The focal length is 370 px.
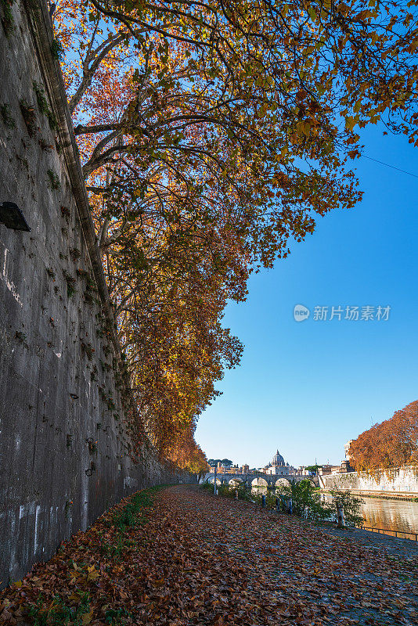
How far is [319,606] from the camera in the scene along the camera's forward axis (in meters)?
4.92

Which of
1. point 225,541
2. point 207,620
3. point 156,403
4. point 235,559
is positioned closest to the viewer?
point 207,620

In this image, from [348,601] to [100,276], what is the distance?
8706mm

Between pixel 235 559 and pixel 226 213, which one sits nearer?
pixel 235 559

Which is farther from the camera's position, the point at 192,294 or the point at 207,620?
the point at 192,294

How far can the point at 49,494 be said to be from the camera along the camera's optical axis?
5090 mm

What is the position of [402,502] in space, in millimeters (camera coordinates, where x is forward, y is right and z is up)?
(49562, 26188, -25659)

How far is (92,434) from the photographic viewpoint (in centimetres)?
880

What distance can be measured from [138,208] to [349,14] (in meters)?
8.03

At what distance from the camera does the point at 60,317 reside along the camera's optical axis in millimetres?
6090

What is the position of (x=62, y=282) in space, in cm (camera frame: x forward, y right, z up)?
(630, -252, 53)

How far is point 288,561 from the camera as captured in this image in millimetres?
7438

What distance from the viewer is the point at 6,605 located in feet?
10.6

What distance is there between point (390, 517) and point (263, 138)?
33879 mm

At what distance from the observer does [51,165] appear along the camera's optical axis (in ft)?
18.6

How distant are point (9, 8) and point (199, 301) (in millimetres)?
10976

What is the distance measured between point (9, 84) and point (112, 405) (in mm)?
10132

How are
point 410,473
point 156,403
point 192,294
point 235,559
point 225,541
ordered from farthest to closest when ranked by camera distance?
point 410,473 > point 156,403 > point 192,294 > point 225,541 > point 235,559

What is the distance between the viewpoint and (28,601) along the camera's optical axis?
3.49 metres

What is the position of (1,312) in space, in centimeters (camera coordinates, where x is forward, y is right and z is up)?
(366, -207, 0)

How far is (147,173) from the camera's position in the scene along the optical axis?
13086 mm

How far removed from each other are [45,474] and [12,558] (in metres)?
1.17

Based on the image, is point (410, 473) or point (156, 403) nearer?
point (156, 403)
